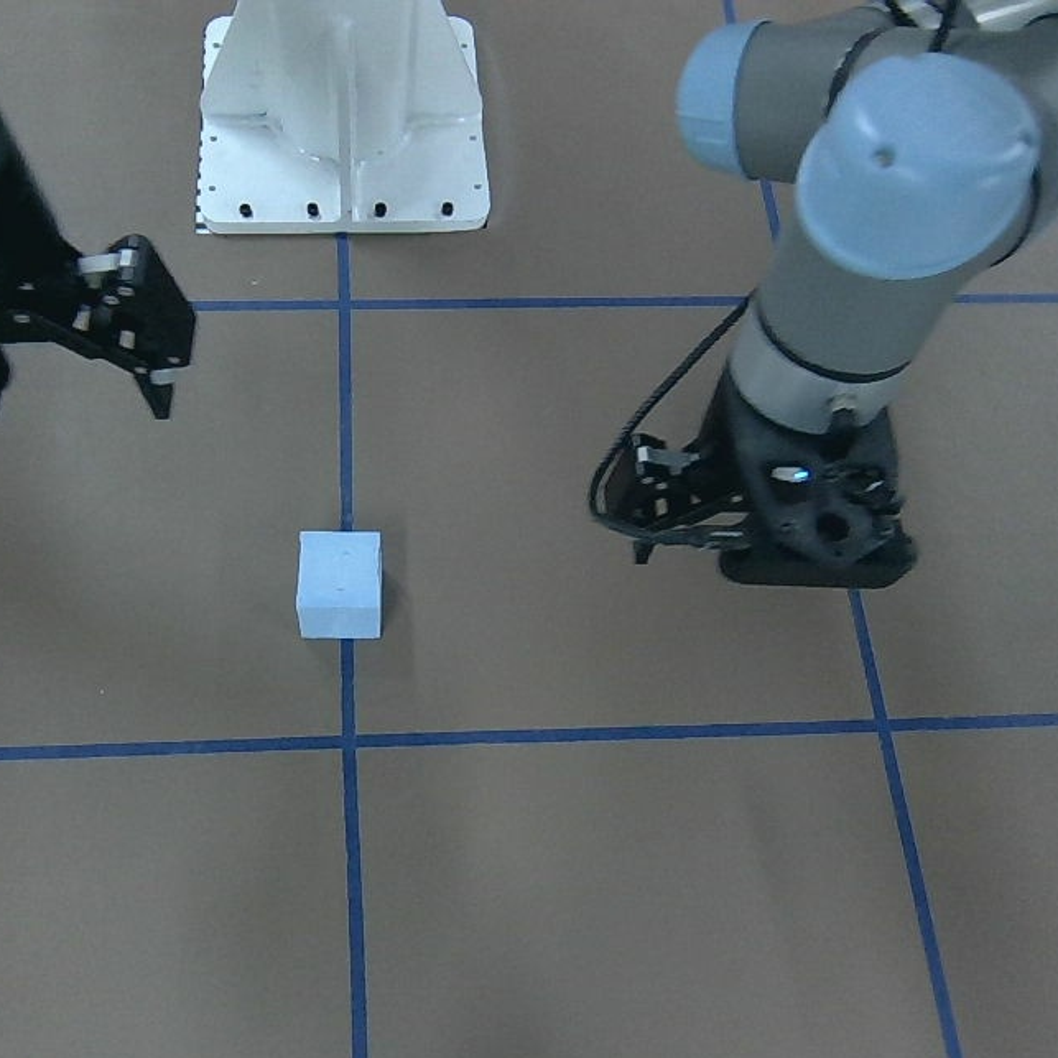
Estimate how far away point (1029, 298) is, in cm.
103.6
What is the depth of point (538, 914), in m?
0.788
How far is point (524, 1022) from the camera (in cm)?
75.9
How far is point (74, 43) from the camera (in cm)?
111.7
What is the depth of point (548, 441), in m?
0.951
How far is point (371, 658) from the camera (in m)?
0.859
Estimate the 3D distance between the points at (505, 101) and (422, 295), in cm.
25.2
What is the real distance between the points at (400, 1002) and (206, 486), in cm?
42.6
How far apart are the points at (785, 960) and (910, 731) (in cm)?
20.4
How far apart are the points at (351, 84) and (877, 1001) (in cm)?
81.0
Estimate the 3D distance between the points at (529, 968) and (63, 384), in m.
0.599
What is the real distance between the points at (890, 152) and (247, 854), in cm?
59.6
